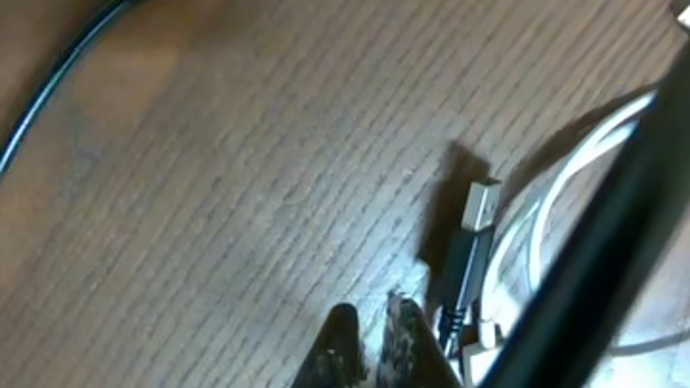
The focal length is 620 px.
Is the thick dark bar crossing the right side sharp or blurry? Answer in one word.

Blurry

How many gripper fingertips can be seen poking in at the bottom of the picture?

Two gripper fingertips can be seen.

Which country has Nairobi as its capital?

Nairobi is the capital of Kenya.

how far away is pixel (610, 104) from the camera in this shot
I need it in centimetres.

16.2cm.

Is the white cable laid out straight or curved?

The white cable is curved.

